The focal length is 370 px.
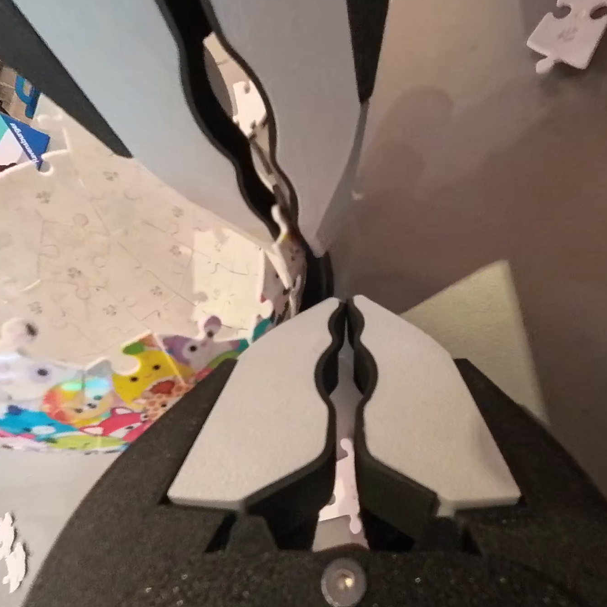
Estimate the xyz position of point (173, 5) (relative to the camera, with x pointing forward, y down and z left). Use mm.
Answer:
(82, -59, 24)

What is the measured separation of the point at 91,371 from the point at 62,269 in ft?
0.378

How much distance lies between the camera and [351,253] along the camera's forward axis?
0.166 meters

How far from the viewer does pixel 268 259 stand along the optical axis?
11.4cm

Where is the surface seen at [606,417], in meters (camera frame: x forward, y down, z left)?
(0.096, 0.034, -0.091)

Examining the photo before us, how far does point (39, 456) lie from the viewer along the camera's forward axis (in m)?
0.330

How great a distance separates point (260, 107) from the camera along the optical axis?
0.718 feet

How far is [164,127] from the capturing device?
97mm

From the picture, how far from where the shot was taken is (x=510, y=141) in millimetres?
130

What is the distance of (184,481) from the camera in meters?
0.067

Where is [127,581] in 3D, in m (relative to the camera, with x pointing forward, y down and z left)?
(0.054, 0.040, 0.025)

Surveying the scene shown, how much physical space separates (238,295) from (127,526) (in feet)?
0.466

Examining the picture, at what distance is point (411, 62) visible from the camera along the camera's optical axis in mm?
164

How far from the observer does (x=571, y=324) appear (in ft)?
0.349
